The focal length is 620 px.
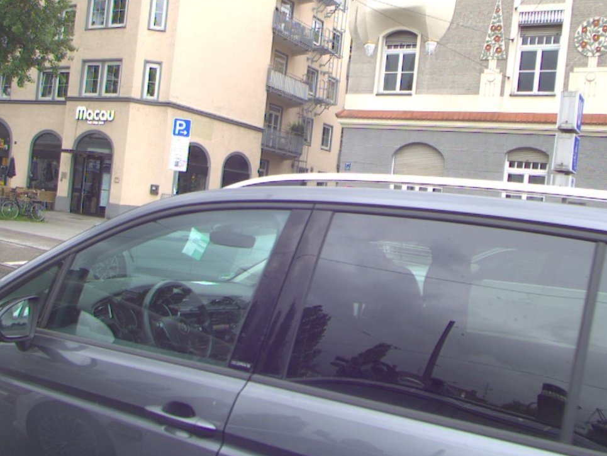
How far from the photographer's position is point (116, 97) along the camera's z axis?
27.3m

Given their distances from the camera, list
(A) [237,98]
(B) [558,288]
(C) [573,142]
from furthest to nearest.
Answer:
(A) [237,98] > (C) [573,142] > (B) [558,288]

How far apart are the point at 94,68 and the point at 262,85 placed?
8.47m

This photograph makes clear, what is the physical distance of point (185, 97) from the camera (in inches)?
1093

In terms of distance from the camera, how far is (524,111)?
19130 millimetres

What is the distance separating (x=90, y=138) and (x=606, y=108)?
21.3 m

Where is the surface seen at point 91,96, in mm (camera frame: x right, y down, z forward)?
(-9723, -5804, 28323)

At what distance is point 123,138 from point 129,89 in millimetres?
2068

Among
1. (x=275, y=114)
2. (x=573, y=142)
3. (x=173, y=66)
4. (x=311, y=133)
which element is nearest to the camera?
(x=573, y=142)

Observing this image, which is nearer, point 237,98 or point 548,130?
point 548,130

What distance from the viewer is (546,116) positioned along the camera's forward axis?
1875cm

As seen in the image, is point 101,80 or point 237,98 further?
point 237,98

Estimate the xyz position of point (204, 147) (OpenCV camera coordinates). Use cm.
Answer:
(-467, -364, 2911)

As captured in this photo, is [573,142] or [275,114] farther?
[275,114]

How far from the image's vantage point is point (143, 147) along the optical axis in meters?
27.3

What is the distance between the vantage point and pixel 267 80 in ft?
108

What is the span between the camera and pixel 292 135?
35168 mm

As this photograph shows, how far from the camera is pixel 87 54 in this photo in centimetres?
2838

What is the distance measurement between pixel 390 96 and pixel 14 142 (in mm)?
21561

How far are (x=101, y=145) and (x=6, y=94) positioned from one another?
40.7 ft

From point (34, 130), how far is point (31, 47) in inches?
507

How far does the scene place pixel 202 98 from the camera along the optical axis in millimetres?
28676

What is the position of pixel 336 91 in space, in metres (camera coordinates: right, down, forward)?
(2.21, -8.77, 41.44)
